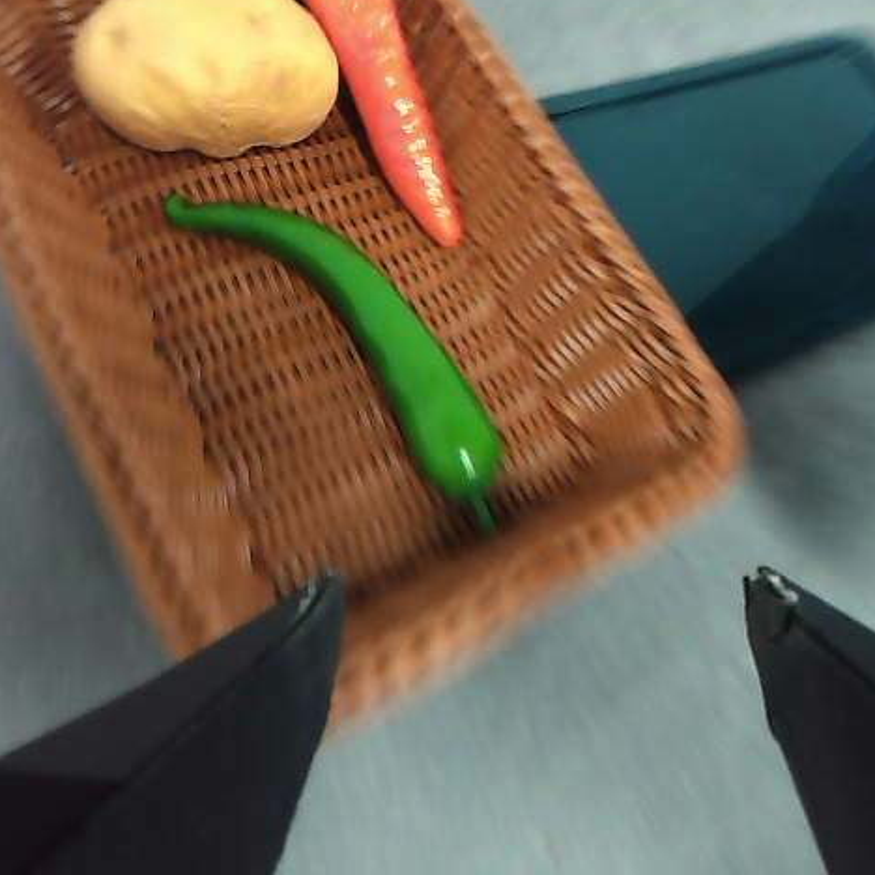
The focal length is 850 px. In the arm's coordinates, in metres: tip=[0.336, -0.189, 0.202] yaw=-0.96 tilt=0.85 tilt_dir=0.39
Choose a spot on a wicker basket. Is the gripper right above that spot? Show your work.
Wicker basket: at (103, 408)
Where the gripper would land: (420, 740)
Error right in the image: about -0.105 m
Error up in the image: about 0.081 m
Image right, in the arm's axes = (cos(yaw), sin(yaw)) = (cos(-0.96), sin(-0.96)) = (0.574, -0.819)
Image up, in the arm's axes = (-sin(yaw), cos(yaw)) = (0.819, 0.574)
Move = error right * image right + error up * image up = -0.105 * (0.574, -0.819) + 0.081 * (0.819, 0.574) = (0.006, 0.132) m
Goal = tip + move = (0.336, -0.189) + (0.006, 0.132) = (0.342, -0.057) m
Length of the move = sqrt(0.006^2 + 0.132^2) = 0.132 m
Lined up (within 0.02 m)? 0.132 >= 0.02, so no
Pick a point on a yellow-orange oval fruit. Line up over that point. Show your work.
Yellow-orange oval fruit: at (210, 62)
Where the gripper would land: (420, 740)
Error right in the image: about -0.098 m
Error up in the image: about 0.220 m
Image right, in the arm's axes = (cos(yaw), sin(yaw)) = (cos(-0.96), sin(-0.96)) = (0.574, -0.819)
Image up, in the arm's axes = (-sin(yaw), cos(yaw)) = (0.819, 0.574)
Move = error right * image right + error up * image up = -0.098 * (0.574, -0.819) + 0.220 * (0.819, 0.574) = (0.124, 0.207) m
Goal = tip + move = (0.336, -0.189) + (0.124, 0.207) = (0.460, 0.018) m
Length of the move = sqrt(0.124^2 + 0.207^2) = 0.241 m
Lined up before the move (within 0.02 m)? 0.241 >= 0.02, so no
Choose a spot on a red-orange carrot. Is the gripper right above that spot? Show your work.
Red-orange carrot: at (395, 109)
Where the gripper would land: (420, 740)
Error right in the image: about -0.031 m
Error up in the image: about 0.233 m
Image right, in the arm's axes = (cos(yaw), sin(yaw)) = (cos(-0.96), sin(-0.96)) = (0.574, -0.819)
Image up, in the arm's axes = (-sin(yaw), cos(yaw)) = (0.819, 0.574)
Move = error right * image right + error up * image up = -0.031 * (0.574, -0.819) + 0.233 * (0.819, 0.574) = (0.173, 0.159) m
Goal = tip + move = (0.336, -0.189) + (0.173, 0.159) = (0.509, -0.030) m
Length of the move = sqrt(0.173^2 + 0.159^2) = 0.235 m
Lined up (within 0.02 m)? 0.235 >= 0.02, so no
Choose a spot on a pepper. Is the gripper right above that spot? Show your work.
Pepper: at (387, 341)
Where the gripper would land: (420, 740)
Error right in the image: about -0.025 m
Error up in the image: about 0.131 m
Image right, in the arm's axes = (cos(yaw), sin(yaw)) = (cos(-0.96), sin(-0.96)) = (0.574, -0.819)
Image up, in the arm's axes = (-sin(yaw), cos(yaw)) = (0.819, 0.574)
Move = error right * image right + error up * image up = -0.025 * (0.574, -0.819) + 0.131 * (0.819, 0.574) = (0.093, 0.096) m
Goal = tip + move = (0.336, -0.189) + (0.093, 0.096) = (0.429, -0.093) m
Length of the move = sqrt(0.093^2 + 0.096^2) = 0.134 m
Lined up (within 0.02 m)? 0.134 >= 0.02, so no
